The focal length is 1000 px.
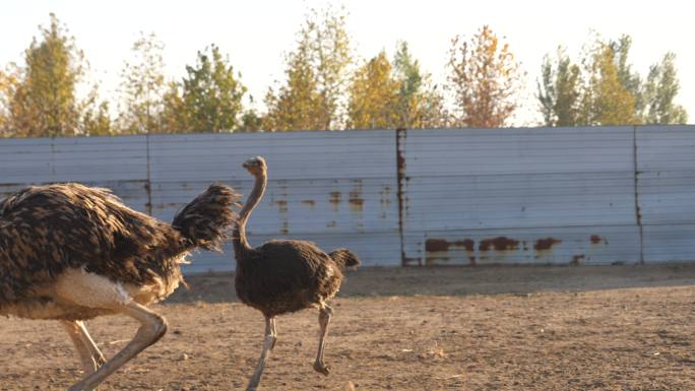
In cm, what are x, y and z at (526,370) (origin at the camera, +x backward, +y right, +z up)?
(-714, 128, -125)

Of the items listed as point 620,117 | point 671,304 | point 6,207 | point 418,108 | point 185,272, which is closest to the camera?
point 6,207

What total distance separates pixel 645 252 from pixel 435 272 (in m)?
3.59

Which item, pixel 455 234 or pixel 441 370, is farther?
pixel 455 234

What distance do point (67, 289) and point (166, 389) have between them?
1.57m

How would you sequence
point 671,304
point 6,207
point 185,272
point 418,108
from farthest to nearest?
point 418,108, point 185,272, point 671,304, point 6,207

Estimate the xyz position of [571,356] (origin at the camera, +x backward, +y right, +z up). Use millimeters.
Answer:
(-7547, 1693, -1221)

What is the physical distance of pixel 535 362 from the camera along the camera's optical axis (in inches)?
292

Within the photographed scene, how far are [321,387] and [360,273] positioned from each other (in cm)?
840

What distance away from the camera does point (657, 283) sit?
13531mm

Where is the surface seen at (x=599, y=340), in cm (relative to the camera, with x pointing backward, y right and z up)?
(-822, 208, -120)

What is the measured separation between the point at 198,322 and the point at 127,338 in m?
1.20

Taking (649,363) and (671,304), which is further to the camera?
(671,304)

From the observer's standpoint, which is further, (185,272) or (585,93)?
(585,93)

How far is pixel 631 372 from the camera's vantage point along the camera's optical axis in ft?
22.6

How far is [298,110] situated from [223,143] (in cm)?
1916

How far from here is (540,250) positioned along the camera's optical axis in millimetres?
16000

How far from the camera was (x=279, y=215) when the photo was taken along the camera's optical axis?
15844 millimetres

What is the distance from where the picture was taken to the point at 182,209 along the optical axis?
6.58 m

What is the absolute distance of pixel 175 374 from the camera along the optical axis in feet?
24.8

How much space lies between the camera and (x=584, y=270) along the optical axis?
1541cm

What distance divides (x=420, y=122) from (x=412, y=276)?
78.7 ft

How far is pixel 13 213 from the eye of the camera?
5812mm
